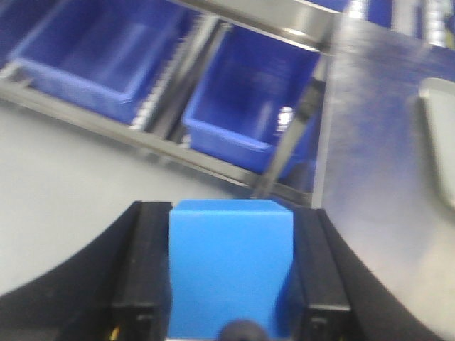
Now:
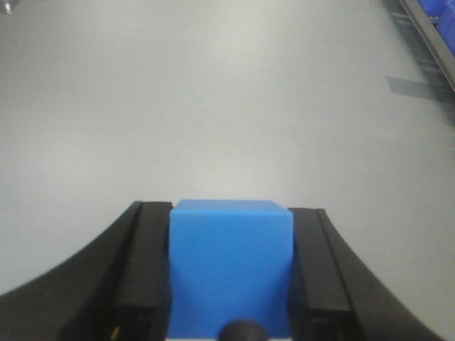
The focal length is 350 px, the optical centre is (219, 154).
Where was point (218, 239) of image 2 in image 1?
moved
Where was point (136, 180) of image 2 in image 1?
[78, 217]
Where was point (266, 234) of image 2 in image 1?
moved
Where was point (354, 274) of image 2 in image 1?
on the gripper
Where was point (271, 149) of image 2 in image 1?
hidden
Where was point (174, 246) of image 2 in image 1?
moved
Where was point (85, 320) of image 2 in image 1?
on the gripper
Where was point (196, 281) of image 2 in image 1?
moved
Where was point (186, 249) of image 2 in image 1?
moved
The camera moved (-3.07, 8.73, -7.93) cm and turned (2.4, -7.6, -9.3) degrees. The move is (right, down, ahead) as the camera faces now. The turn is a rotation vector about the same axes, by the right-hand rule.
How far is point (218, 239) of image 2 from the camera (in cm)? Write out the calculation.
Same point in image 1: it moved, so can't triangulate
Estimated depth: about 9.3 cm
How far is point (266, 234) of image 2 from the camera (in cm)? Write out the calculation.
Same point in image 1: it moved, so can't triangulate
Estimated depth: about 9.3 cm
